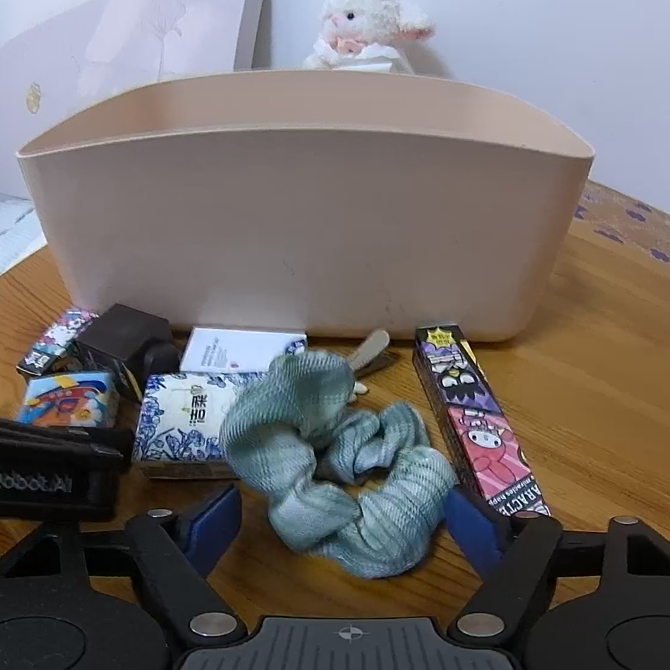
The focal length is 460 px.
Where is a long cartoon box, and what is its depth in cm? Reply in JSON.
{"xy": [475, 424], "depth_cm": 18.0}
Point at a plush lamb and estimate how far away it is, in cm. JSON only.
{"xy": [365, 30], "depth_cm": 42.8}
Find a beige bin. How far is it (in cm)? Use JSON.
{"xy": [305, 217], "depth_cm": 17.7}
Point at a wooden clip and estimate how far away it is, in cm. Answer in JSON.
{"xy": [375, 354], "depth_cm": 22.2}
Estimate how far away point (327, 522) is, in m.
0.148
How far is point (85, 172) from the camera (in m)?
0.156
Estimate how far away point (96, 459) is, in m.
0.122
